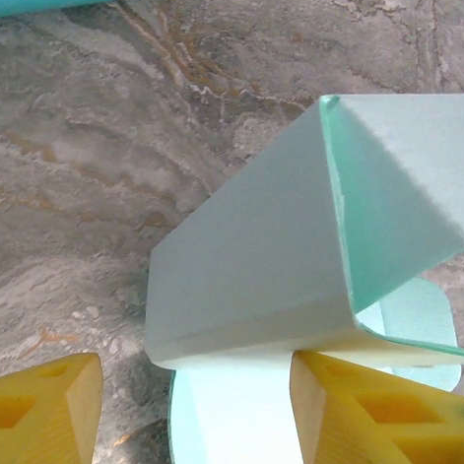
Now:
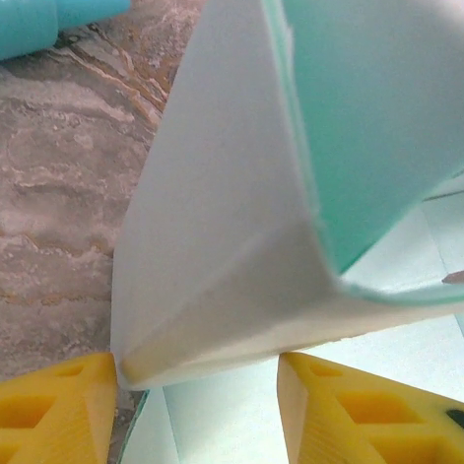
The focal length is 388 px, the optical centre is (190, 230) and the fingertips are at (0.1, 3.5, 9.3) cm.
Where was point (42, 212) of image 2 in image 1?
[86, 146]
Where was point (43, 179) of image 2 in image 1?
[88, 119]
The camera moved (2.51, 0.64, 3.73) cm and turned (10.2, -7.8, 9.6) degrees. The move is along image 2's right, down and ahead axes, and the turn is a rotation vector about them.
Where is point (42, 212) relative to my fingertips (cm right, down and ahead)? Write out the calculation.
In image 1: (86, 146)
Lens distortion: small
Without the rotation = (86, 146) rotated by (-10.2, 7.8, -9.6) degrees = (136, 231)
Disparity in x = 136 - 42 = 94 px
Pixels from centre = 136 - 190 = -54 px
Depth = (focal length · move right - pixels from centre · move ahead) / disparity = (388 · 2.51 - (-54) · 3.73) / 94 = (973.88 - (-201.42)) / 94 = 1175.3 / 94 = 12.5 cm
Right of the camera = (x - centre x) · depth / focal length = (42 - 190) · 12.5 / 388 = -4.8 cm
Down from the camera = (y - centre y) · depth / focal length = (212 - 230) · 12.5 / 388 = -0.6 cm
Offset = (right, down, depth) - fingertips = (-4.8, -0.6, 12.5) - (0.1, 3.5, 9.3) = (-4.9, -4.1, 3.2) cm
If I closed now, would that point be between the fingertips? no
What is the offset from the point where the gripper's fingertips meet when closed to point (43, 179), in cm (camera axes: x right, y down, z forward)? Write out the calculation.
In image 1: (88, 119)
Lens distortion: small
Without the rotation = (88, 119) rotated by (-10.2, 7.8, -9.6) degrees = (135, 206)
Disparity in x = 135 - 43 = 92 px
Pixels from centre = 135 - 190 = -55 px
Depth = (focal length · move right - pixels from centre · move ahead) / disparity = (388 · 2.51 - (-55) · 3.73) / 92 = (973.88 - (-205.15)) / 92 = 1179.03 / 92 = 12.8 cm
Right of the camera = (x - centre x) · depth / focal length = (43 - 190) · 12.8 / 388 = -4.8 cm
Down from the camera = (y - centre y) · depth / focal length = (179 - 230) · 12.8 / 388 = -1.7 cm
Offset = (right, down, depth) - fingertips = (-4.8, -1.7, 12.8) - (0.1, 3.5, 9.3) = (-4.9, -5.2, 3.5) cm
If I closed now, would that point be between the fingertips? no
